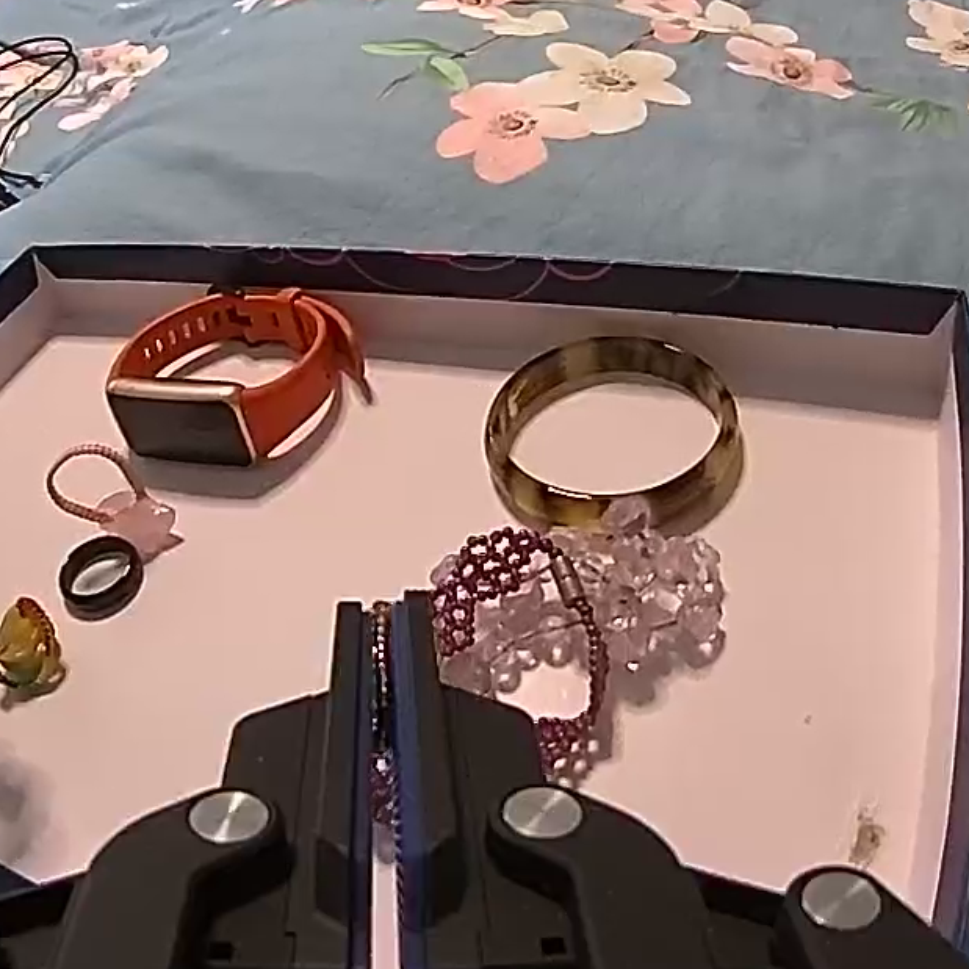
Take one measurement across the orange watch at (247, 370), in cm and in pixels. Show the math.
Actual span ~ 7.1 cm
Endpoints: (122, 434), (348, 320)
Span in pixels = sqrt((348 - 122)**2 + (434 - 320)**2) = 253 px
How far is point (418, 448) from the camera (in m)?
0.247
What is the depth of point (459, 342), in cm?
26.8
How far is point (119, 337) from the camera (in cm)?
32.3
